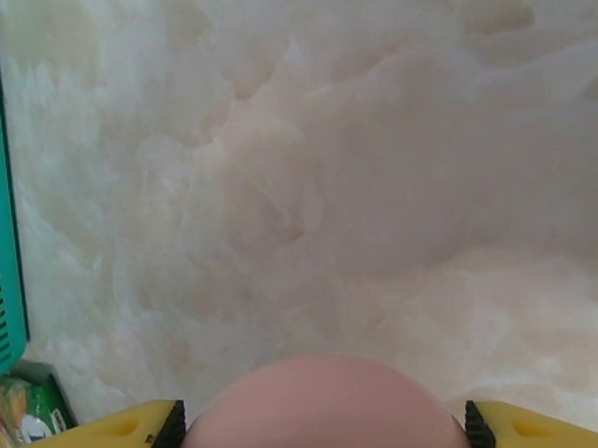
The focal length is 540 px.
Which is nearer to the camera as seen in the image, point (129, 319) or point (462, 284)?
point (462, 284)

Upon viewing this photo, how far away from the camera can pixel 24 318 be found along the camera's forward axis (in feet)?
1.211

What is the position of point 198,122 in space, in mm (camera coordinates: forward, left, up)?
(177, 33, 33)

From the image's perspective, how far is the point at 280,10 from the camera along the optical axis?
14.0cm

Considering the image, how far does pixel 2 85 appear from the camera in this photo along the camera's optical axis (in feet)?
0.878

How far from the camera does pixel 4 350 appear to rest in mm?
358

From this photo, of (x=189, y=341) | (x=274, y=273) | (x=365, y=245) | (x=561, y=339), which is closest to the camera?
(x=561, y=339)

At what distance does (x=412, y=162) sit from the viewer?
128 millimetres

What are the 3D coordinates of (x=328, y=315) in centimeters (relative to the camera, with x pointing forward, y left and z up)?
(16.7, -0.9, -2.8)

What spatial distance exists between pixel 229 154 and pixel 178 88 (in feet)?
0.094

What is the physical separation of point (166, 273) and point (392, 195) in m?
0.121

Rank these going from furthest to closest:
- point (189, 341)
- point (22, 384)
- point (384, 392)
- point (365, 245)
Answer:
point (22, 384)
point (189, 341)
point (365, 245)
point (384, 392)

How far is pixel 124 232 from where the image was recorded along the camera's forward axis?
237mm

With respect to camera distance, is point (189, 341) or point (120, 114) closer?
point (120, 114)

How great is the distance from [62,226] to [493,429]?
0.826 ft

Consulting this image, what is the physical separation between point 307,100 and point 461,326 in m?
0.071

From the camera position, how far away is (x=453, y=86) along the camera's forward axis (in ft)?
0.378

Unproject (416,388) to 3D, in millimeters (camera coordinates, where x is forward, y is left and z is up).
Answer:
(88, -19, -27)

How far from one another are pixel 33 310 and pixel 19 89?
159mm

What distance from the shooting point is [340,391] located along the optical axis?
83 mm

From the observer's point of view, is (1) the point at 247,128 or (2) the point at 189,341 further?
(2) the point at 189,341

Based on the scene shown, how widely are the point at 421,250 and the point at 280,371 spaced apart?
0.060m

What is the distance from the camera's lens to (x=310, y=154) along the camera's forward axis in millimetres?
149
